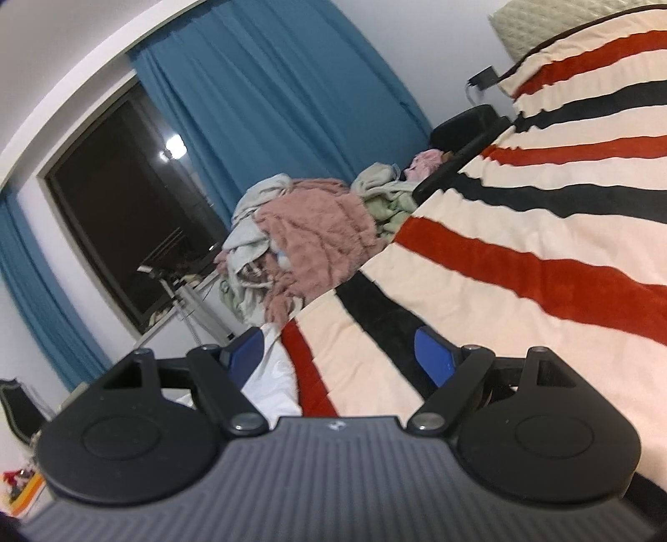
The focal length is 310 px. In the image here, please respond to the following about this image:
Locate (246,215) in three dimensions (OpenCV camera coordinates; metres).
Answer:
(-0.443, -0.198, 1.440)

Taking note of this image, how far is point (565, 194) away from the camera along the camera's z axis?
1.457 ft

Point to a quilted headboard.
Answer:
(554,16)

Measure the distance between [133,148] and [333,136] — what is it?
1.360m

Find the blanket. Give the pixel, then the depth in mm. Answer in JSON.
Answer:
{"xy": [542, 217], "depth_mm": 452}

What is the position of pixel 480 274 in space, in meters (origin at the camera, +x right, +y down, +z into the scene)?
(0.230, 0.029, 0.466)

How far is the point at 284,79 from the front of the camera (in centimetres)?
167.8

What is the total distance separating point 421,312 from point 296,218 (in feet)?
2.799

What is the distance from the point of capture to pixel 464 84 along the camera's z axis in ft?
4.598

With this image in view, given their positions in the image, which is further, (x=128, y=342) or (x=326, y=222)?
(x=128, y=342)

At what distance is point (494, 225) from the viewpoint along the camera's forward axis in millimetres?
546

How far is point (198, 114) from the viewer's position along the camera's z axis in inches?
61.78

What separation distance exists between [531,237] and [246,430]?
51.4 centimetres

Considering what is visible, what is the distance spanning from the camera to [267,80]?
1.651 m

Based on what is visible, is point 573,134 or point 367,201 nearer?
point 573,134

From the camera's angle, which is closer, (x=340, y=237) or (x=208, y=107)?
(x=340, y=237)

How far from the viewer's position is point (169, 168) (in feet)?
5.774

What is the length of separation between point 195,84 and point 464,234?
1.799m

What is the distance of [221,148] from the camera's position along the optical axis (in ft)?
5.359

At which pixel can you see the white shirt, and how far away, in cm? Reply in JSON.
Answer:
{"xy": [271, 375], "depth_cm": 57.9}

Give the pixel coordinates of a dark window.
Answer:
(124,208)
